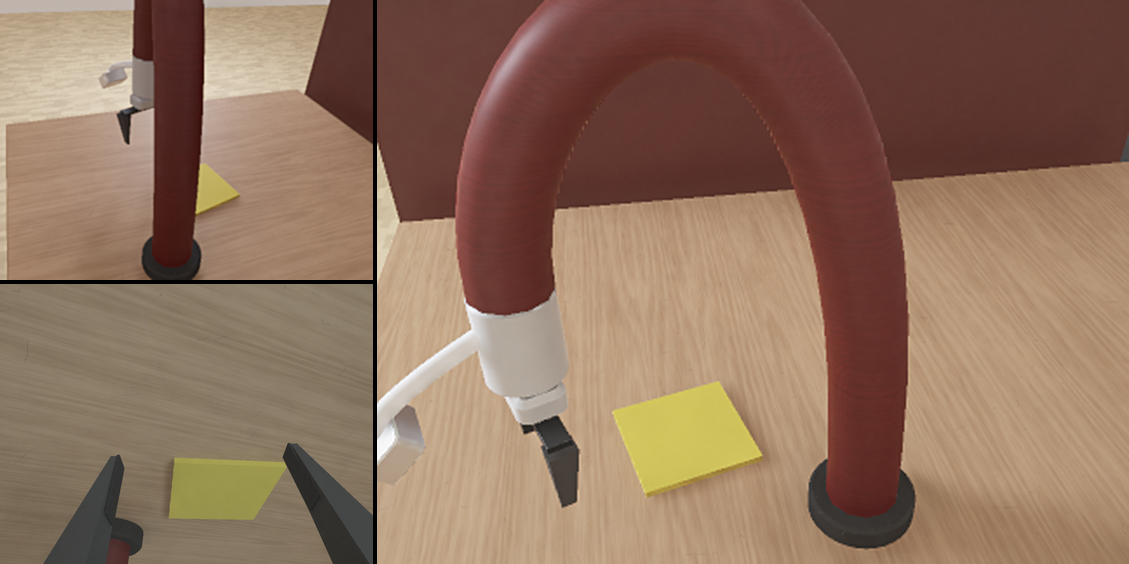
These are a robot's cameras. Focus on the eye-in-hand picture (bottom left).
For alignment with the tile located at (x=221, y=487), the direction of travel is right.
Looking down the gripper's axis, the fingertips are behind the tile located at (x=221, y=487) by 0.05 m.
